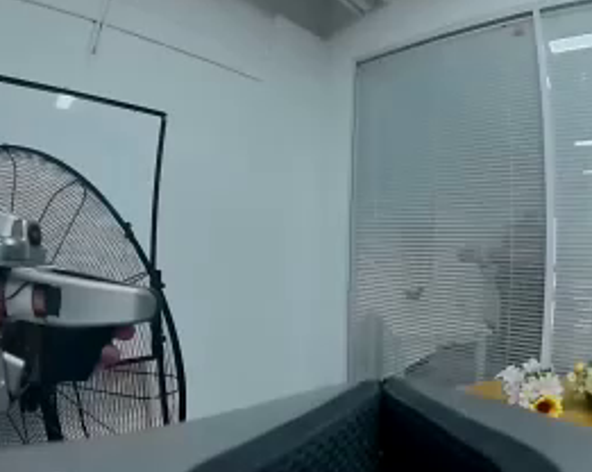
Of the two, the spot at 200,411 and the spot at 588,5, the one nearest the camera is the spot at 588,5.
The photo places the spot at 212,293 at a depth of 5.8ft.
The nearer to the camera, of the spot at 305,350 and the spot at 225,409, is the spot at 225,409.
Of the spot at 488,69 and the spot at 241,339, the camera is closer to the spot at 488,69.
